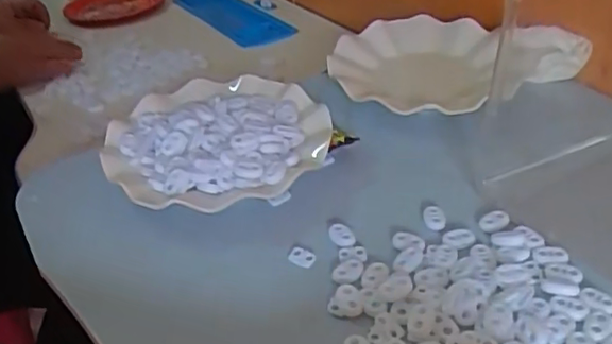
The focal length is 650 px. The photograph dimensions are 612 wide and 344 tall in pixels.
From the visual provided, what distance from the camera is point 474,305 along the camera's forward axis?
0.39 meters

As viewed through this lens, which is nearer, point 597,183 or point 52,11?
point 597,183

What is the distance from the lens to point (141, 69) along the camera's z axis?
907mm

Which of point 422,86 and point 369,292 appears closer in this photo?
point 369,292

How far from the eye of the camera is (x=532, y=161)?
48.4 cm

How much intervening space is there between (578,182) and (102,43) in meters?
0.77

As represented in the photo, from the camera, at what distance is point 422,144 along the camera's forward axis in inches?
21.33

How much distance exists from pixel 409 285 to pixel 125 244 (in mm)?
198

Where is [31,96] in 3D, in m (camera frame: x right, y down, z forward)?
(-0.375, -0.104, 0.890)

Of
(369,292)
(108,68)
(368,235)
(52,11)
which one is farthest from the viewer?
(52,11)

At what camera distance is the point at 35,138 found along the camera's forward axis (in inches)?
30.31

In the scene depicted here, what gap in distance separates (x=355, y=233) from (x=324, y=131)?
115 millimetres

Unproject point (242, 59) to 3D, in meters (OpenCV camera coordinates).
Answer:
(-0.087, -0.153, 0.891)

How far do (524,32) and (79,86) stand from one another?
0.58 metres

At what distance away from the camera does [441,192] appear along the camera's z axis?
0.49 metres

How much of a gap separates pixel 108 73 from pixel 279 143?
47.1cm

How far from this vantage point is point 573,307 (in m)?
0.38

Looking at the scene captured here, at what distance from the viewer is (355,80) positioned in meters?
0.65

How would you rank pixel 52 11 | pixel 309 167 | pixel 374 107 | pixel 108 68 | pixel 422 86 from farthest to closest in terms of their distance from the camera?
pixel 52 11 > pixel 108 68 > pixel 422 86 > pixel 374 107 > pixel 309 167

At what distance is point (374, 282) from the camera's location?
16.18 inches

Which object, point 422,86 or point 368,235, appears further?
point 422,86

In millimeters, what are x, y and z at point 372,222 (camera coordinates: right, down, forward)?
(48, 37, 471)

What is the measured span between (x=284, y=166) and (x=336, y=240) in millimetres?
82
